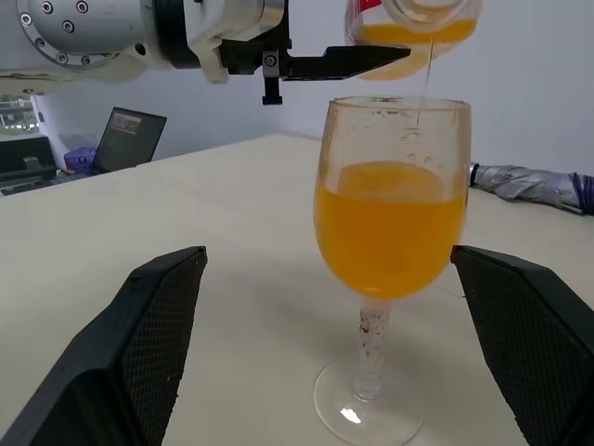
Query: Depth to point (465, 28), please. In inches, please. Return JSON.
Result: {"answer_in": 6.7}
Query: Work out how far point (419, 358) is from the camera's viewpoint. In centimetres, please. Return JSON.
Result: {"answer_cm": 25.0}
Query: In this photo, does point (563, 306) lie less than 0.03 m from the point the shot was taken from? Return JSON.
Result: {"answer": false}
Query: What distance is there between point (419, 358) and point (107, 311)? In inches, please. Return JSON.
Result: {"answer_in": 9.2}
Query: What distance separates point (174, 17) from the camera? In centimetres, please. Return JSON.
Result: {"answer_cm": 18.5}
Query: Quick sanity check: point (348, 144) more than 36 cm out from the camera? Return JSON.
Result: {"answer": false}
